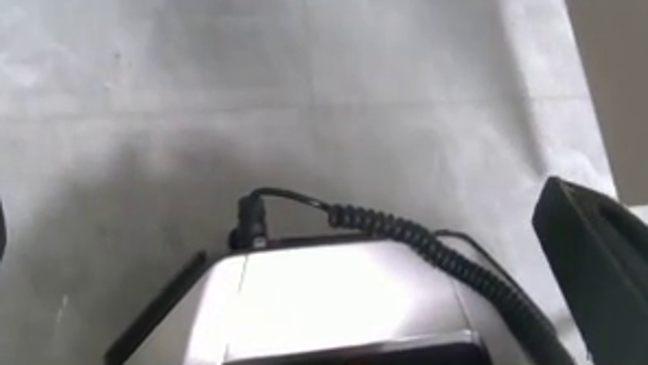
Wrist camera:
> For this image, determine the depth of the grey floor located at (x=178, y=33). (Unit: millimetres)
Estimated at 844 millimetres.
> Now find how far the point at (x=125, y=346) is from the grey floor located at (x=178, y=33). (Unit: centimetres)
approx 41.6 centimetres
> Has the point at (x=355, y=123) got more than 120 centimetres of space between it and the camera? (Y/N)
N
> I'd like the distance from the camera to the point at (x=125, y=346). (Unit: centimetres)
It's about 57.0 centimetres away.
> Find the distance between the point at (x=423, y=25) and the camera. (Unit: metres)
The depth is 0.971 metres.
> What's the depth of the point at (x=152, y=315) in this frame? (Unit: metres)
It's roughly 0.578 metres from the lens.
